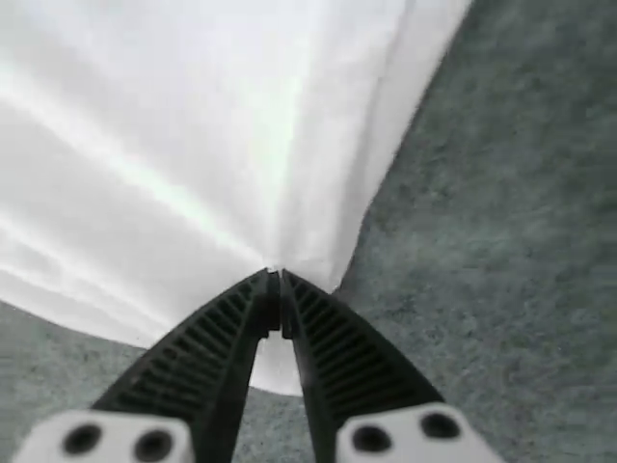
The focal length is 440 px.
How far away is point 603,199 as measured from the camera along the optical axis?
11.5cm

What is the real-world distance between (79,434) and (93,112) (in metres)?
0.077

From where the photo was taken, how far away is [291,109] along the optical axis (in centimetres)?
10.7

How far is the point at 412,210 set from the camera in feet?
0.395

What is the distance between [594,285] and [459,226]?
4.7cm

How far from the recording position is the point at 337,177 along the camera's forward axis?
113 millimetres

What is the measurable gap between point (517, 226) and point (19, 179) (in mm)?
138

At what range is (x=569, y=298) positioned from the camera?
13.3 cm

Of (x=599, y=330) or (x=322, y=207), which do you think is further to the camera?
(x=599, y=330)

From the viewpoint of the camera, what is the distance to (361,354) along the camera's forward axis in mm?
95

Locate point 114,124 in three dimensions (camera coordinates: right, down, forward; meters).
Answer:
(-0.049, -0.026, 0.114)

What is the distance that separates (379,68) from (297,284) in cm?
5.9

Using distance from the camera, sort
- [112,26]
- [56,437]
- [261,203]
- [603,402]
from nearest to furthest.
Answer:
1. [56,437]
2. [112,26]
3. [261,203]
4. [603,402]

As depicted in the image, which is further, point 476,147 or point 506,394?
point 506,394

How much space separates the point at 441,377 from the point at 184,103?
0.122 meters

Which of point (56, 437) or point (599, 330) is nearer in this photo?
point (56, 437)

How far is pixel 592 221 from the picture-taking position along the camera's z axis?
119 millimetres

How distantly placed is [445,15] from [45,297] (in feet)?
0.465

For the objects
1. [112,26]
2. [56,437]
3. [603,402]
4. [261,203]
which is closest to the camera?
[56,437]

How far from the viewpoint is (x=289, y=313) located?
0.116m

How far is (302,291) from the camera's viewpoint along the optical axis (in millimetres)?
120

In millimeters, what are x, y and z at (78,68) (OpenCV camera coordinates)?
(-54, -38, 106)

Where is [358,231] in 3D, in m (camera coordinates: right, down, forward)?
(0.016, 0.002, 0.124)
